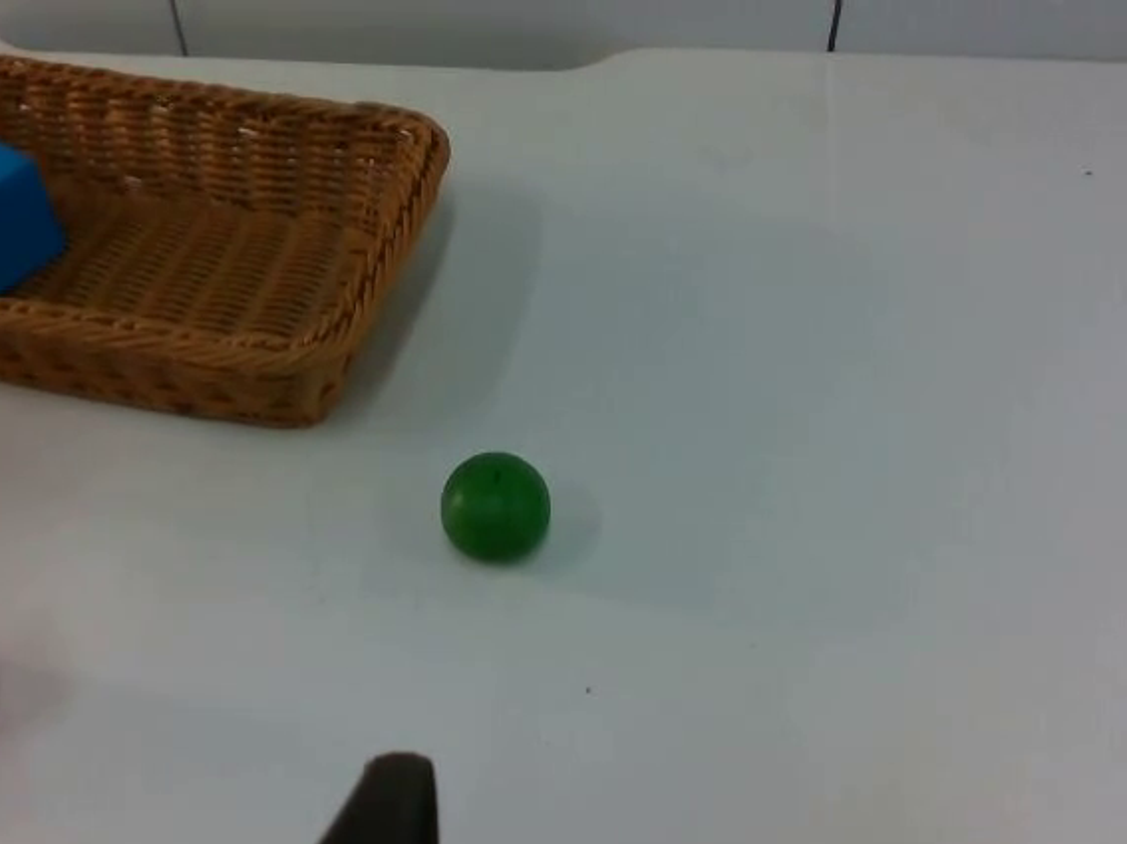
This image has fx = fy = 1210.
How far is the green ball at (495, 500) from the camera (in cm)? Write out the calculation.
Real span ≈ 4.2 cm
Edge pixels: (495, 453), (495, 561)
Apparent span = 561 - 453 = 108 px
Depth = focal length * real span / apparent span = 1210 * 4.2 / 108 = 47.1 cm
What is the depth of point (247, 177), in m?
0.617
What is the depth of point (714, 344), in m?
0.555
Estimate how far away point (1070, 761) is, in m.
0.409
